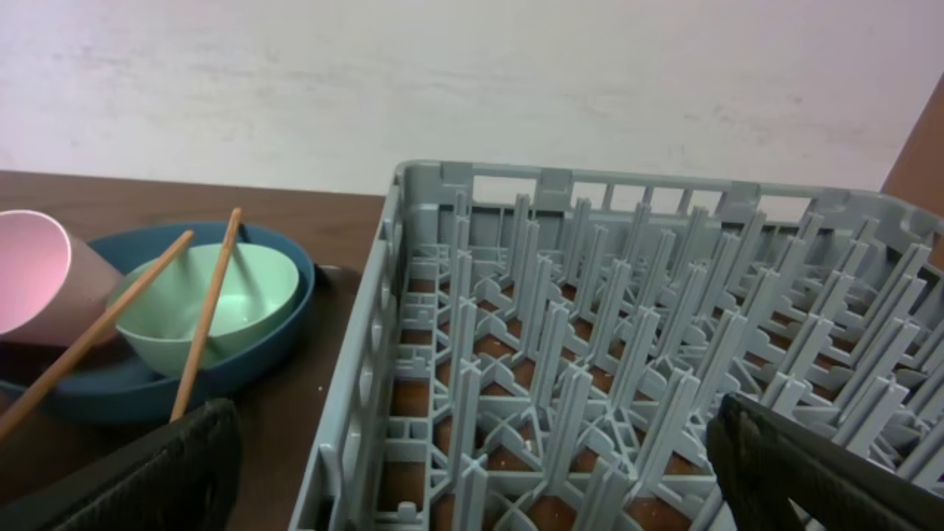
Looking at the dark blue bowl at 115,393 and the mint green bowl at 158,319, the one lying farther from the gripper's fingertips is the mint green bowl.
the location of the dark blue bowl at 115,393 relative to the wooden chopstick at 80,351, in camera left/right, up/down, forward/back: 0.03 metres to the right, 0.02 metres down and 0.01 metres back
